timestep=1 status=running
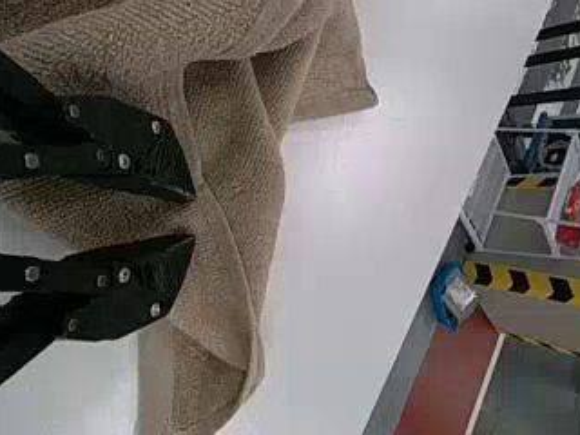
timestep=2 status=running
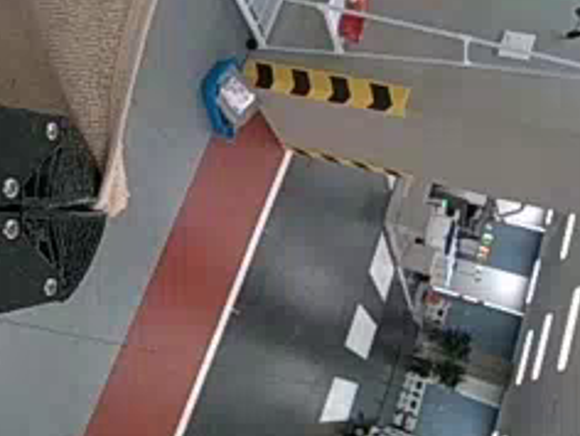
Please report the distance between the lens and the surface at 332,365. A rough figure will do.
6.2m

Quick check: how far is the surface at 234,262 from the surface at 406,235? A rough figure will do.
5.2m

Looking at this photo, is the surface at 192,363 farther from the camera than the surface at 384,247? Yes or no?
no

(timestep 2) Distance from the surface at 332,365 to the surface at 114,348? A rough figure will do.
4.4m

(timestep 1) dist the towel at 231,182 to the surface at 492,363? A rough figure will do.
2.9m

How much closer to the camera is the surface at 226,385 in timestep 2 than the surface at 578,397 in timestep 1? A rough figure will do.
1.1m

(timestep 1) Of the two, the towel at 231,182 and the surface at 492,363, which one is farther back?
the surface at 492,363

